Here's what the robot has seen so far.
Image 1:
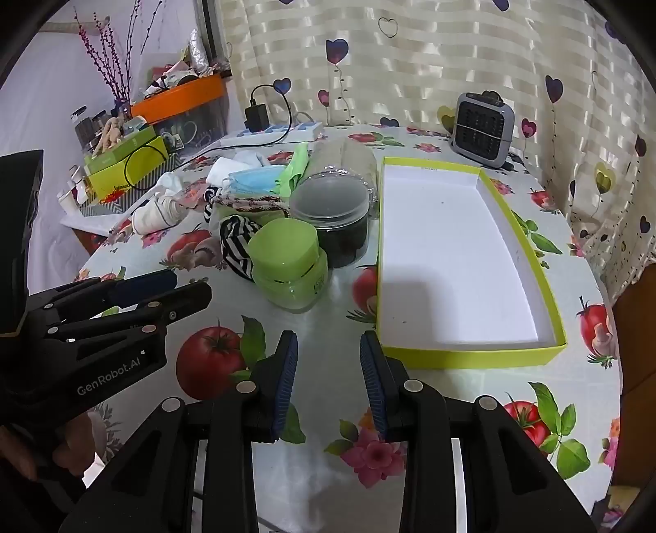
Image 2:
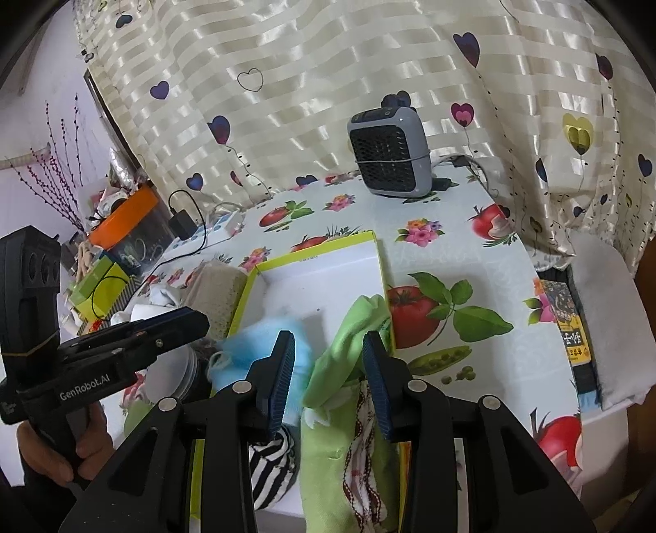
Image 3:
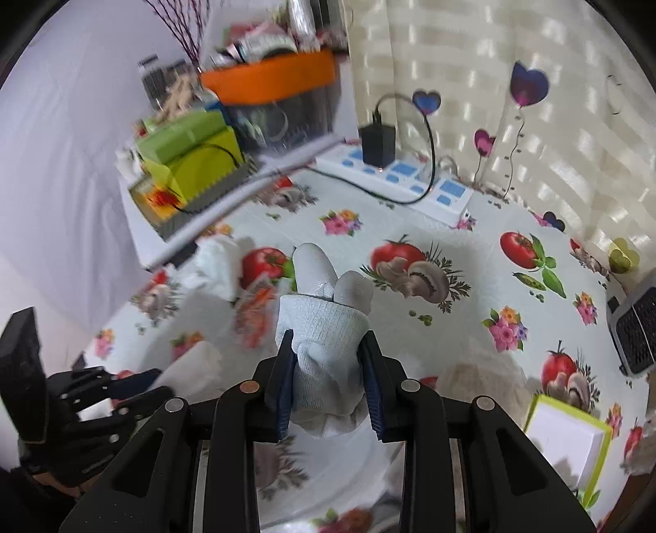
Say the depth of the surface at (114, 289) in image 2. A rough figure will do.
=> 21 inches.
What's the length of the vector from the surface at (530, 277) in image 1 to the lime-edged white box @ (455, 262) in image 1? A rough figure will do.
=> 3 inches.
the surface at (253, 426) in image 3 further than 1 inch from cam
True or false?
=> True.
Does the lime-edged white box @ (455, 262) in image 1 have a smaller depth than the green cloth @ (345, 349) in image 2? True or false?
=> False.
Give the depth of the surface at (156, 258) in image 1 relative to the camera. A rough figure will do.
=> 11 inches.
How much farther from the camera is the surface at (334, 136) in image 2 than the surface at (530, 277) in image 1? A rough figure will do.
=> 10 inches.
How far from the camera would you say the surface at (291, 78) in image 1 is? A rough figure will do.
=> 19 inches.
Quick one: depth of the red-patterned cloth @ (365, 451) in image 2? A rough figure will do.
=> 4 inches.
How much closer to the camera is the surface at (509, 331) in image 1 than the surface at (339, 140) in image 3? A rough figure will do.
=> 14 inches.
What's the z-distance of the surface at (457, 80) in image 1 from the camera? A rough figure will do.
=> 15 inches.
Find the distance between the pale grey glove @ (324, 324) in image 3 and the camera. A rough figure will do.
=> 4 inches.
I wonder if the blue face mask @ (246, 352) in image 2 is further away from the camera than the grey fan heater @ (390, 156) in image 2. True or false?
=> False.
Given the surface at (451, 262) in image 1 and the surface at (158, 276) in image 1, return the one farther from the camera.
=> The surface at (451, 262) in image 1.
